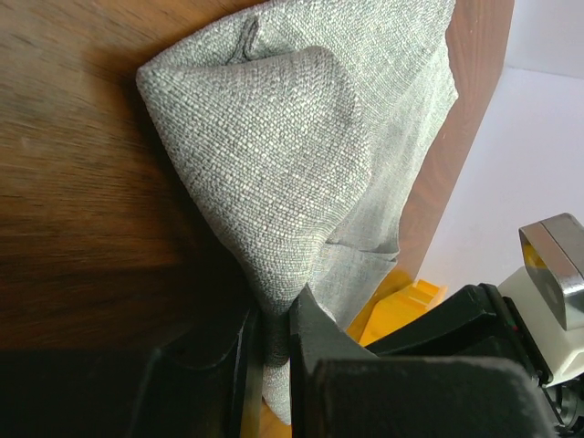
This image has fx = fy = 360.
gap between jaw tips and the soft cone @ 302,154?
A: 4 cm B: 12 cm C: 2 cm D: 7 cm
D
